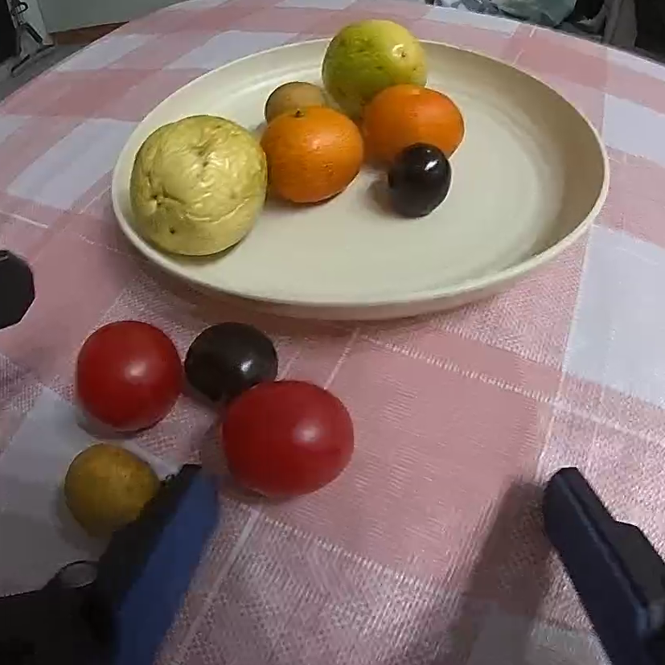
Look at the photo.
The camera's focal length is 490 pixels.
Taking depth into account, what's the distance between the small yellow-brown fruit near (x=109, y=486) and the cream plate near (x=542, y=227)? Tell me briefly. Close to 17.0 cm.
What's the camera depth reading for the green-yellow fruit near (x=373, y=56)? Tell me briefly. I'd say 18.7 cm.
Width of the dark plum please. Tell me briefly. I'd estimate 2.4 cm.
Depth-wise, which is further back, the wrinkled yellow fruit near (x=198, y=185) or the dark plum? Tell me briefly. The dark plum, it's more distant.
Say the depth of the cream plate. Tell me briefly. I'd say 18.0 cm.
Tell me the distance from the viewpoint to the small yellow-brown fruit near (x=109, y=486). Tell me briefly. About 10.1 cm from the camera.
